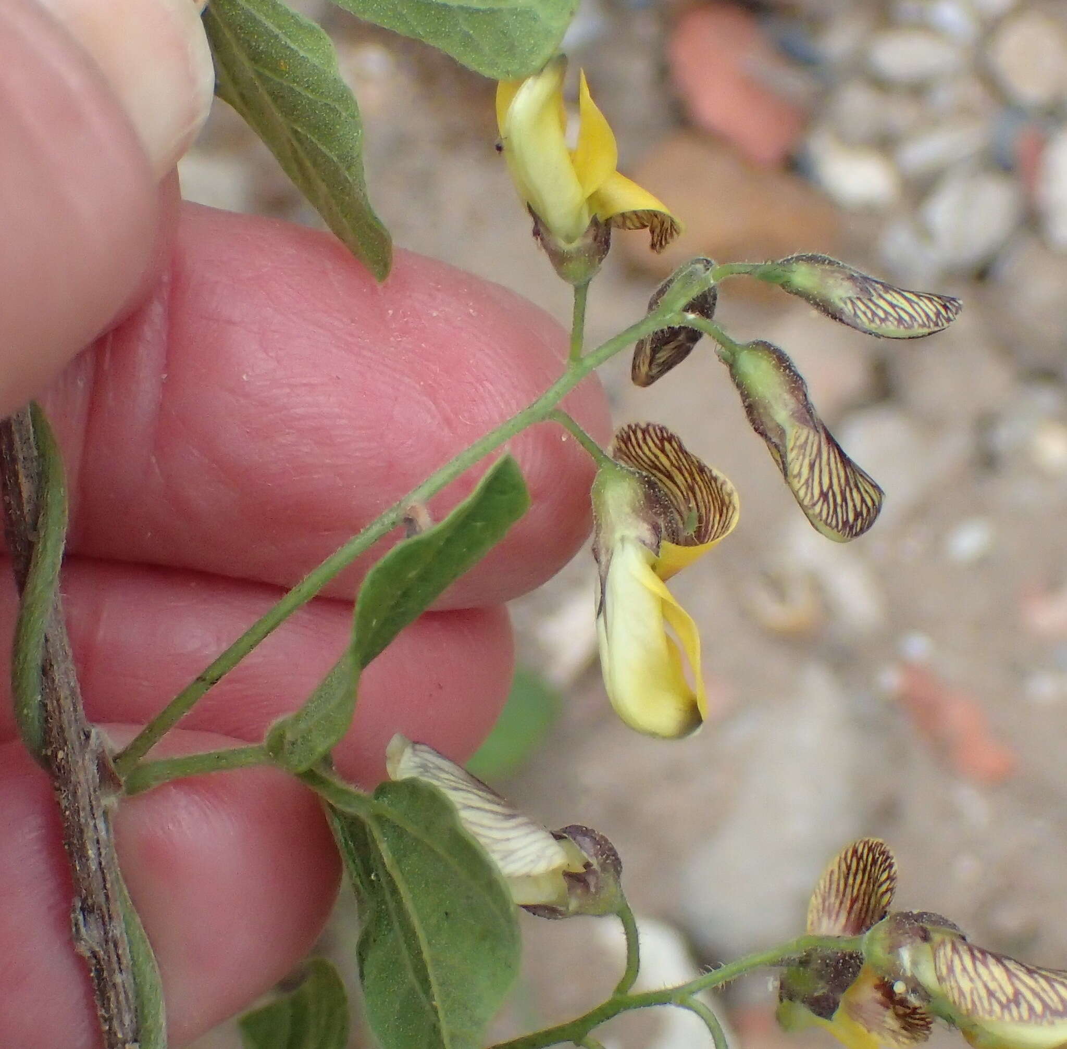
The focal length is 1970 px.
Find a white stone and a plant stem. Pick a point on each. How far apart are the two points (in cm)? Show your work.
White stone: at (971, 216), depth ≈ 20.7 cm
Plant stem: at (375, 534), depth ≈ 9.3 cm
Gap in the image plane ≈ 6.3 cm
Depth gap = 20.7 - 9.3 = 11.4 cm
Distance = √(gap in the image plane² + depth gap²) = √(6.3² + 11.4²) = 13.0 cm
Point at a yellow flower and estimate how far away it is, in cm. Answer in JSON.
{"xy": [638, 568], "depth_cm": 9.4}
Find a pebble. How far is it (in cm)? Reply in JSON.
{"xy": [736, 224], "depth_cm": 20.6}
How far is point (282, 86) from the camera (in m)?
0.093
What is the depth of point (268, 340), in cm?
11.3
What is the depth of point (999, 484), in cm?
19.4
